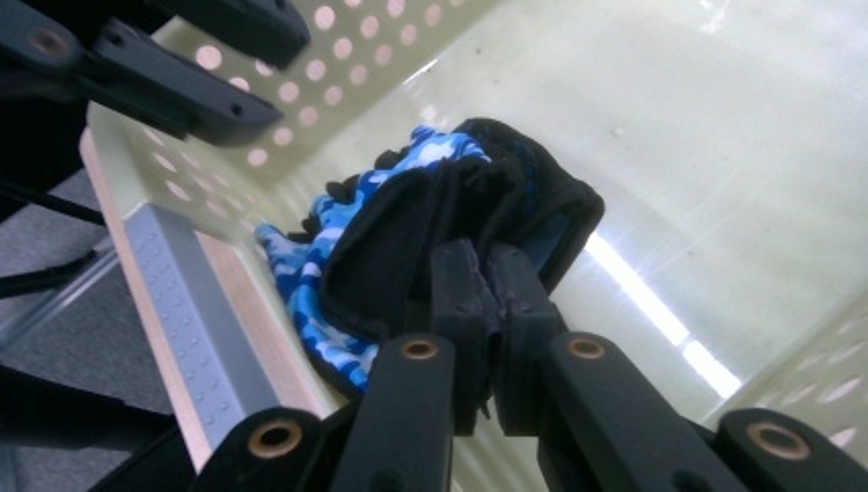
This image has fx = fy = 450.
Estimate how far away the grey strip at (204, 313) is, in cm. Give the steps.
Real size ~ 1.5 cm
Edge pixels: (167, 332), (227, 302)
Size in pixels = sqrt((227 - 167)**2 + (332 - 302)**2) = 67 px
Distance = focal length * real size / size in pixels = 450 * 1.5 / 67 = 10.1 cm
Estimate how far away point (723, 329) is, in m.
0.145
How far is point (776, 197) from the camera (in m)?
0.156
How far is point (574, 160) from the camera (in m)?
0.183
